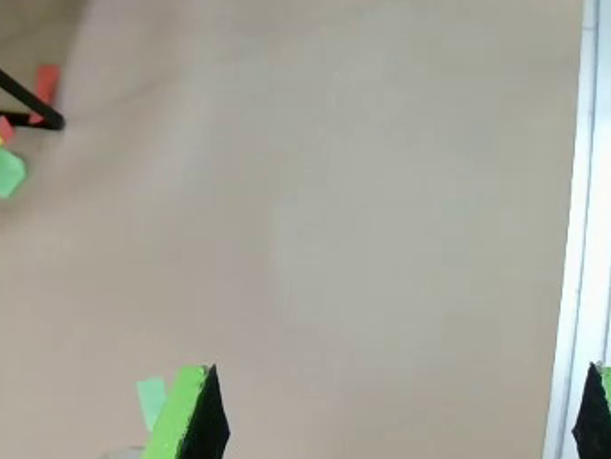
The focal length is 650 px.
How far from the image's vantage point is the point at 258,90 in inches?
19.15

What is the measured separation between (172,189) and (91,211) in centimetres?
6.9

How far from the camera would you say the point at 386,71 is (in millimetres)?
474

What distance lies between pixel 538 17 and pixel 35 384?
0.48m

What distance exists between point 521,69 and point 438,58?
0.208 ft

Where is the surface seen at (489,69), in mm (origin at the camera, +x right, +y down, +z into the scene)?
(136, -119, 463)

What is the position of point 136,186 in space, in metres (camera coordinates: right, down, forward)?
(-0.129, -0.032, 0.488)

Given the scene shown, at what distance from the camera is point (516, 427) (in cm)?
41.9

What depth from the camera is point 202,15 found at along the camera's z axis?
0.51 m

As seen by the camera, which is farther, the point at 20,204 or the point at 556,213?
the point at 20,204

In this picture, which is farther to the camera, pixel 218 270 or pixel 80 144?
pixel 80 144

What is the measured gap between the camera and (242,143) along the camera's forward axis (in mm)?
481

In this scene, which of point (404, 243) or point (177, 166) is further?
point (177, 166)

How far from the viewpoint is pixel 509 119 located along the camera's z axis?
455 mm

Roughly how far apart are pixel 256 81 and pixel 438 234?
178 mm

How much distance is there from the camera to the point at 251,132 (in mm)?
481

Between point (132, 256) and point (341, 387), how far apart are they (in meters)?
0.18

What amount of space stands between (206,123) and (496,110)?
8.53 inches

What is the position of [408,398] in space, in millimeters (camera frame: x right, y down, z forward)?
(68, 116, 434)

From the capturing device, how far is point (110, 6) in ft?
1.71

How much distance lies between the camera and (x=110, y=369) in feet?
1.53
